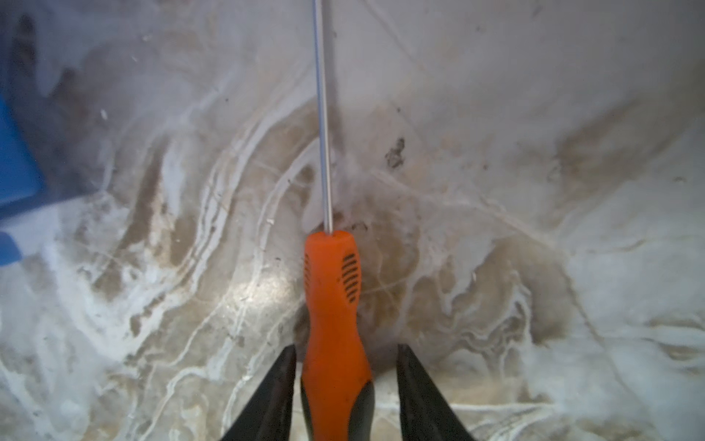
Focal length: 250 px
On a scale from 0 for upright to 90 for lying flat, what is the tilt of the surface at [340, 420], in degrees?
75

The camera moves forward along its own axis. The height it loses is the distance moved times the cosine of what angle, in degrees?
16

